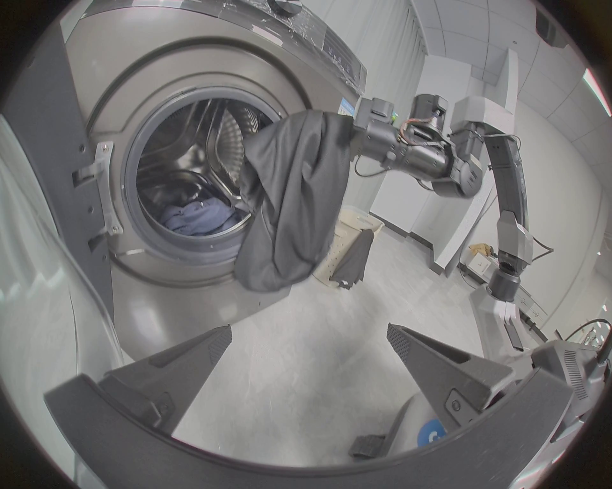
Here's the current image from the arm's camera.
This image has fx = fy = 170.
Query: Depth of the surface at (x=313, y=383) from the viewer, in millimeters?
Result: Around 418 millimeters.
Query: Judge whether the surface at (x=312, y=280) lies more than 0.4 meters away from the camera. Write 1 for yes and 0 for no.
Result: 1
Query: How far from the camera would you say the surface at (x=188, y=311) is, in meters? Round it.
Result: 0.34 meters from the camera.
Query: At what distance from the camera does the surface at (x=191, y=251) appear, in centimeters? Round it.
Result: About 29 centimeters.
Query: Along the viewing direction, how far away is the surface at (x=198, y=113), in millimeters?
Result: It's about 339 millimeters away.
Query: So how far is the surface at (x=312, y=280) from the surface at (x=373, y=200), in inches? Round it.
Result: Estimated: 80 inches.
